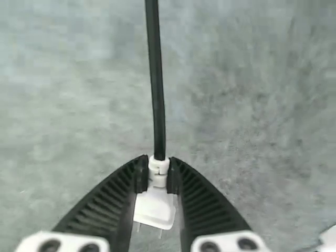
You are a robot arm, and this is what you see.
* **depth of the spot at pixel x=259, y=51:** 150 millimeters
* **camera-to-spot at pixel x=213, y=131 distance:** 175 millimeters
* **the spot at pixel x=104, y=36 vs the spot at pixel x=33, y=173 closest:** The spot at pixel x=104, y=36
* **depth of the spot at pixel x=42, y=153:** 182 millimeters
* **camera depth of the spot at pixel x=286, y=28:** 144 millimeters
* **the spot at pixel x=35, y=212 depth from viewpoint:** 205 millimeters
